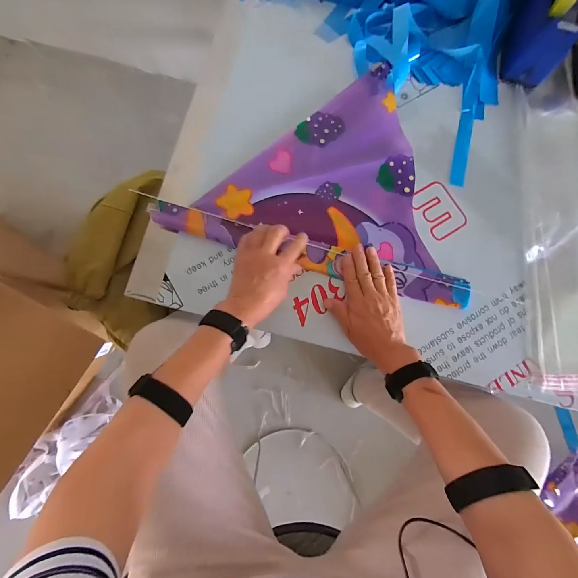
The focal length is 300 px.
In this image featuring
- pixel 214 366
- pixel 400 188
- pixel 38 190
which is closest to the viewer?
pixel 214 366

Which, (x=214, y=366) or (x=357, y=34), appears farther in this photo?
(x=357, y=34)

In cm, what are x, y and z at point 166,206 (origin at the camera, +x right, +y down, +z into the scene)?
(-19.6, -13.1, 47.8)

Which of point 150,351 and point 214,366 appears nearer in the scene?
point 214,366

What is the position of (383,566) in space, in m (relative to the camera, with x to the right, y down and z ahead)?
(0.114, 0.333, 0.357)

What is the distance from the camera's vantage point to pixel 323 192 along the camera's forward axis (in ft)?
1.655

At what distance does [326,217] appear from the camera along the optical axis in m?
0.496

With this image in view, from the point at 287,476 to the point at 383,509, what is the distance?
466mm

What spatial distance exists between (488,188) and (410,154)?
0.138 metres

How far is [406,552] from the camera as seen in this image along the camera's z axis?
360mm

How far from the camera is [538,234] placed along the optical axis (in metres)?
0.490

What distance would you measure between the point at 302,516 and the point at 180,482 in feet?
1.912

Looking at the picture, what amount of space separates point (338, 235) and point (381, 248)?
7.3cm

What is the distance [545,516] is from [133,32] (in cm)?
213.3

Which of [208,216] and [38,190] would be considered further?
[38,190]

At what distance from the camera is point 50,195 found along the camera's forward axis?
3.619 feet

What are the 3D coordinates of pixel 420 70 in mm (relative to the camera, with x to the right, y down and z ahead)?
(240, -399, 546)

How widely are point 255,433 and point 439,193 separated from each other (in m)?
0.744

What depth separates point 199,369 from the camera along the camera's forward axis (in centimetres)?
33.2

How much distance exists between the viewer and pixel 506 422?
44.1 centimetres

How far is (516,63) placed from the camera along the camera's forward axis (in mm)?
520

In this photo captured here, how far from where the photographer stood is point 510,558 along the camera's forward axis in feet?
0.755

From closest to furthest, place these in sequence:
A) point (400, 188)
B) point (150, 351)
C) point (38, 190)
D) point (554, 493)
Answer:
point (150, 351), point (400, 188), point (554, 493), point (38, 190)
